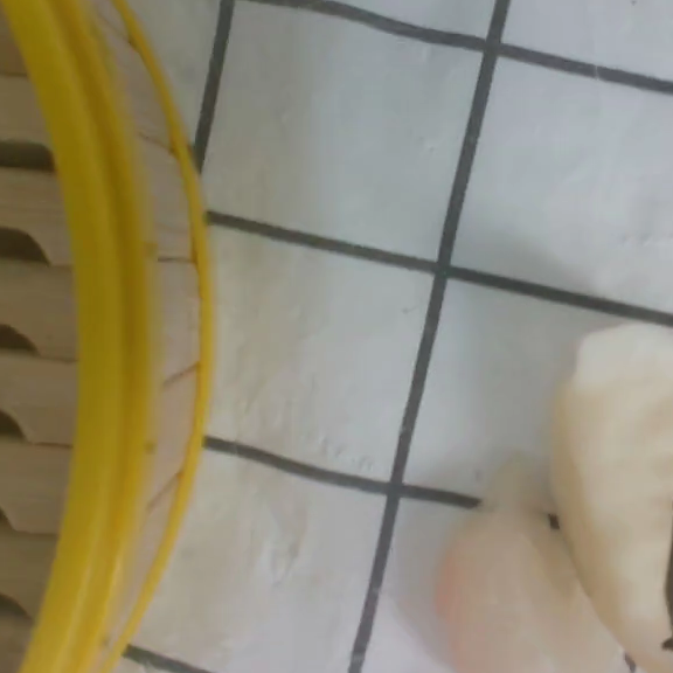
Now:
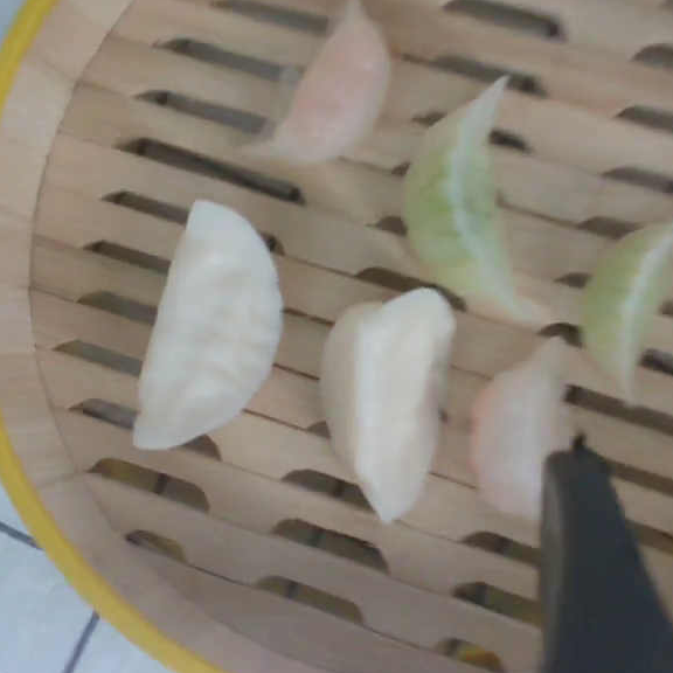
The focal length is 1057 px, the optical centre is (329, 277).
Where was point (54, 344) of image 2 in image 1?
out of view
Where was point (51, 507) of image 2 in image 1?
out of view
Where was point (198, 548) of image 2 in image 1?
out of view
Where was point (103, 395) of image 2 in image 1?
out of view
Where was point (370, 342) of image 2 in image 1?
out of view
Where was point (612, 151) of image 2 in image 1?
out of view
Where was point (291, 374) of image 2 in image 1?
out of view
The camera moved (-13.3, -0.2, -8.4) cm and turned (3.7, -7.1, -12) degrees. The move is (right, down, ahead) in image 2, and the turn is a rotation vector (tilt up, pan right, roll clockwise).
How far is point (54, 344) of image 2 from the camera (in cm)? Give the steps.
Same point in image 1: out of view, so can't triangulate
Estimated depth ≈ 26.8 cm
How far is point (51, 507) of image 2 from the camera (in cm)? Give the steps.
Same point in image 1: out of view, so can't triangulate
Estimated depth ≈ 25.1 cm
